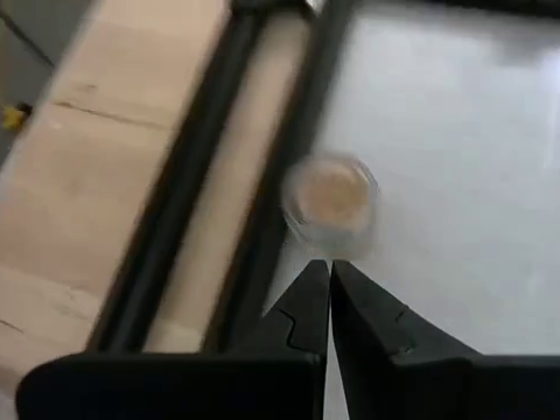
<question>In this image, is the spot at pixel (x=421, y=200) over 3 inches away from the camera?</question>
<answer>yes</answer>
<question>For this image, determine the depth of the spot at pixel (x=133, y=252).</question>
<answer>7.8 inches</answer>
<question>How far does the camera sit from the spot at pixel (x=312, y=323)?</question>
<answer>2.6 inches</answer>
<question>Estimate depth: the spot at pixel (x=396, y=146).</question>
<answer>8.5 inches</answer>
